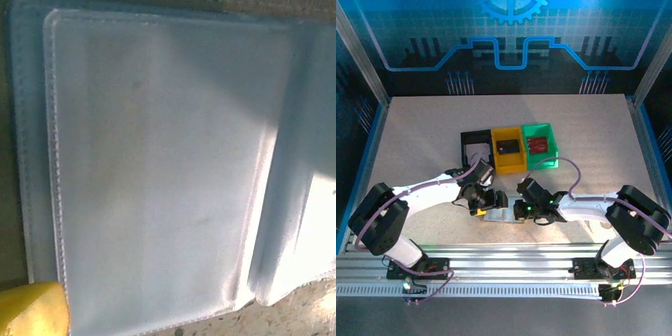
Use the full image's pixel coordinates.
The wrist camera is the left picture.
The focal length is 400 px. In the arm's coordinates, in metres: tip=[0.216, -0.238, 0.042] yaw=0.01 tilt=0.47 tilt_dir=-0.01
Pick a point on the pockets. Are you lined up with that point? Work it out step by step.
Pockets: pixel (156, 172)
Spot straight below the gripper: (184, 247)
Offset right in the picture ≈ -0.006 m
Offset up in the picture ≈ 0.026 m
Picture right, in the arm's axes = (cos(yaw), sin(yaw)) = (cos(0.01), sin(0.01)) = (1.000, 0.010)
Picture up, in the arm's axes = (-sin(yaw), cos(yaw)) = (-0.010, 1.000)
Move = offset right · picture right + offset up · picture up = -0.006 · (1.000, 0.010) + 0.026 · (-0.010, 1.000) = (-0.006, 0.026) m
Target = tip + move = (0.216, -0.238) + (-0.006, 0.026) = (0.210, -0.212) m
Distance to move = √((-0.006)² + 0.026²) = 0.027 m
Lined up (within 0.02 m)? 0.027 ≥ 0.02, so no
